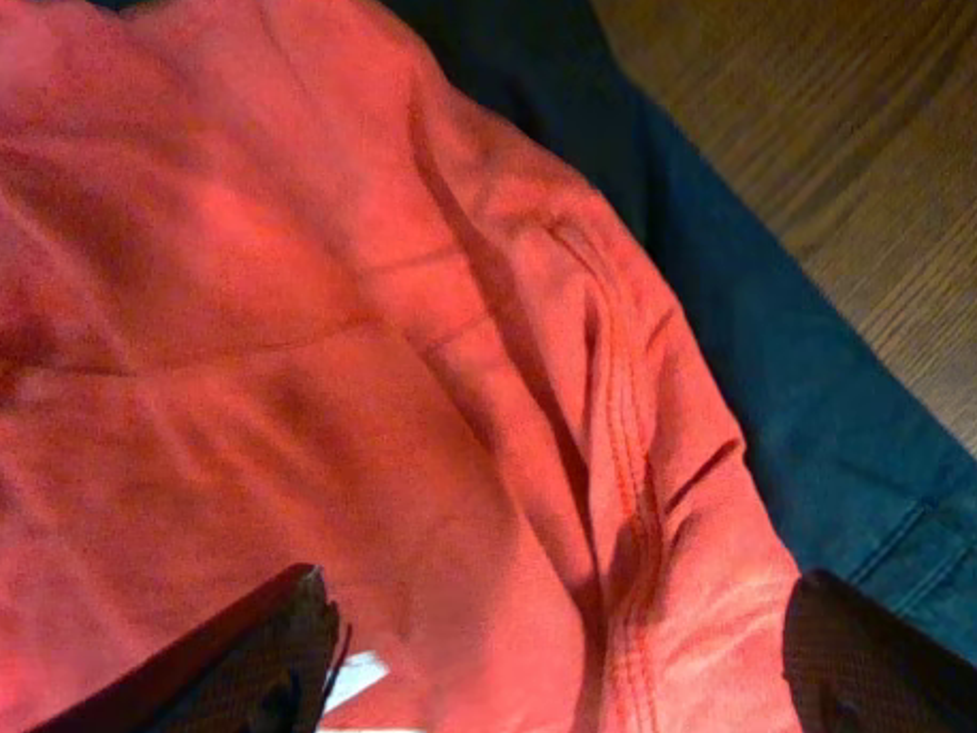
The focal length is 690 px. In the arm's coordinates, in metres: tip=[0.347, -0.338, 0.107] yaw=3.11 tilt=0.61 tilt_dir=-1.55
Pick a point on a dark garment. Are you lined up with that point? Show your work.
Dark garment: pixel (892, 512)
Spot straight below the gripper: (569, 546)
Gap right in the image ~ 0.081 m
Gap up in the image ~ 0.009 m
Image right, in the arm's axes = (cos(yaw), sin(yaw)) = (cos(3.11), sin(3.11)) = (-1.000, 0.032)
Image up, in the arm's axes = (-sin(yaw), cos(yaw)) = (-0.032, -1.000)
Move = gap right * image right + gap up * image up = 0.081 * (-1.000, 0.032) + 0.009 * (-0.032, -1.000) = (-0.081, -0.006) m
Goal = tip + move = (0.347, -0.338) + (-0.081, -0.006) = (0.266, -0.344) m
Length of the move = sqrt((-0.081)**2 + (-0.006)**2) = 0.081 m
Lined up (within 0.02 m)? 0.081 >= 0.02, so no
